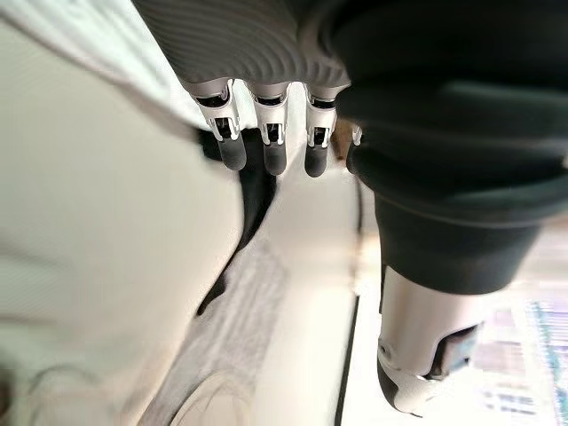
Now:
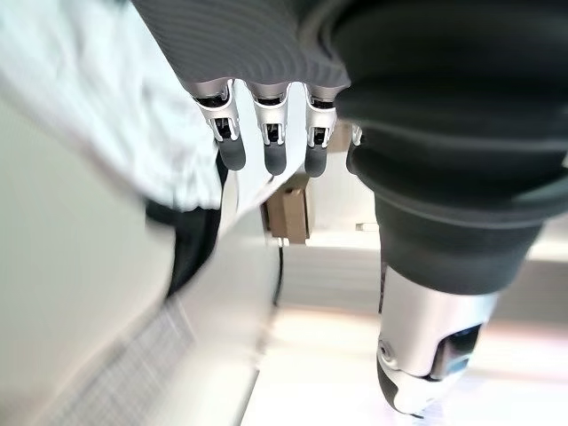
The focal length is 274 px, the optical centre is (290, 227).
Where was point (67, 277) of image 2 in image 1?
[150, 217]
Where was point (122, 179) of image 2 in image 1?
[166, 115]
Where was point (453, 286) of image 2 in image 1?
on the gripper
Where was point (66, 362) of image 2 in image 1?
[175, 291]
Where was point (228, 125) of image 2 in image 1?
on the gripper
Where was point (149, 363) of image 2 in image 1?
[256, 294]
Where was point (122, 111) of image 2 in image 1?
[139, 34]
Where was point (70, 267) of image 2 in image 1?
[150, 208]
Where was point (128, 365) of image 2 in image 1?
[239, 297]
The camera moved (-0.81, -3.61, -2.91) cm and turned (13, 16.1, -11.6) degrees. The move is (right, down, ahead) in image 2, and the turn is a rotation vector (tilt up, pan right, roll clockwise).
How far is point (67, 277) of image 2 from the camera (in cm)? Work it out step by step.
Same point in image 1: (150, 217)
Lens distortion: small
Corrected for the turn = (150, 217) rotated by (-13, -16.1, 11.6) degrees = (32, 241)
Disparity in y = 241 - 277 = -36 px
Pixels from centre = 241 - 227 = 14 px
Depth = (focal length * move down - pixels from centre * move ahead) / disparity = (274 * (-3.61) - 14 * (-2.91)) / (-36) = (-989.14 - (-40.74)) / (-36) = -948.4 / (-36) = 26.3 cm
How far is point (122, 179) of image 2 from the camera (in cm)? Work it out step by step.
Same point in image 1: (166, 115)
Lens distortion: small
Corrected for the turn = (166, 115) rotated by (-13, -16.1, 11.6) degrees = (96, 138)
Disparity in y = 138 - 179 = -41 px
Pixels from centre = 138 - 227 = -89 px
Depth = (focal length * move down - pixels from centre * move ahead) / disparity = (274 * (-3.61) - (-89) * (-2.91)) / (-41) = (-989.14 - 258.99) / (-41) = -1248.13 / (-41) = 30.4 cm
